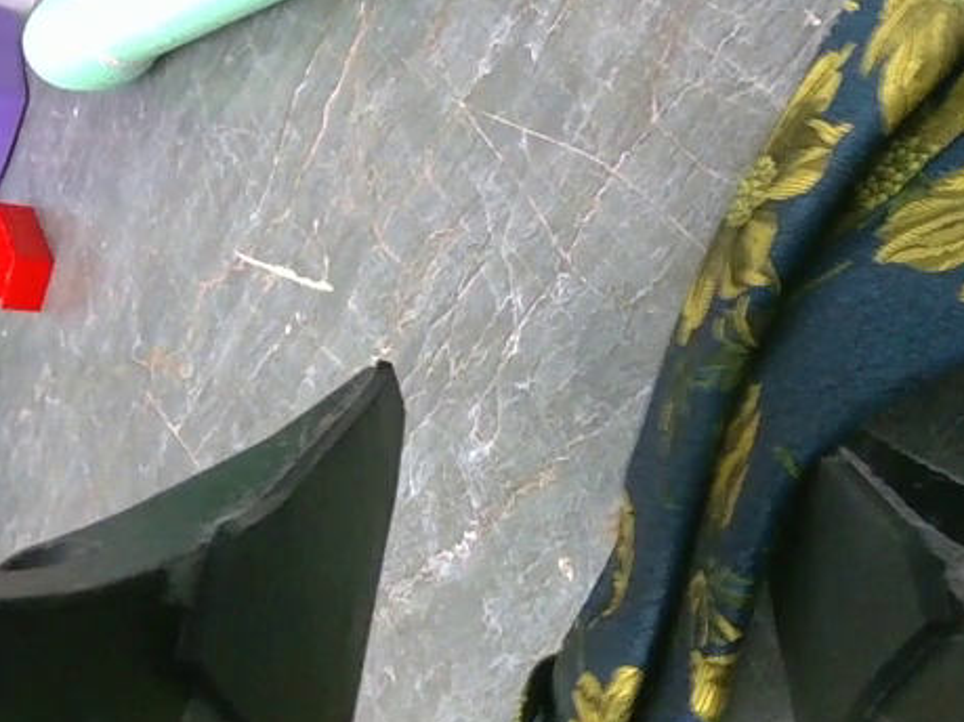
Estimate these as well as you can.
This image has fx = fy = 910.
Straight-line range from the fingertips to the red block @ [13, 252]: 42.7 cm.
